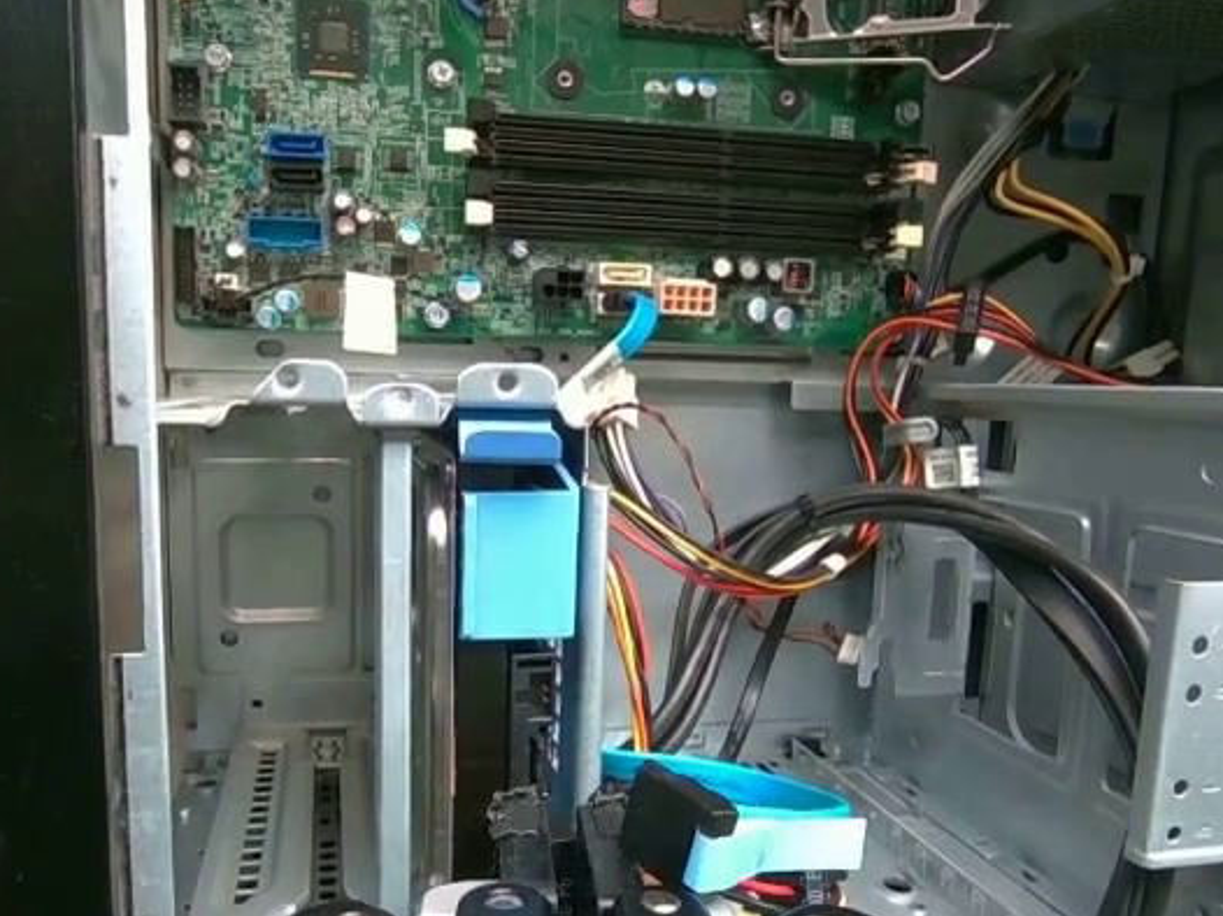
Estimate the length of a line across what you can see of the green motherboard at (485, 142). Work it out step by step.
Real size ≈ 24.2 cm
Opposite edges: (166, 142), (914, 142)
Apparent size = 914 - 166 = 748 px
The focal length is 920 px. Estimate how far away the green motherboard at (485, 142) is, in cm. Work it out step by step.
Depth = focal length * real size / apparent size = 920 * 24.2 / 748 = 29.8 cm
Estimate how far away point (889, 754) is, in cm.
33.4
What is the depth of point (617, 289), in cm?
29.4
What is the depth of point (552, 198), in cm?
28.6
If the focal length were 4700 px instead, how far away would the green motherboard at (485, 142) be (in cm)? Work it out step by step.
Depth = focal length * real size / apparent size = 4700 * 24.2 / 748 = 152.1 cm
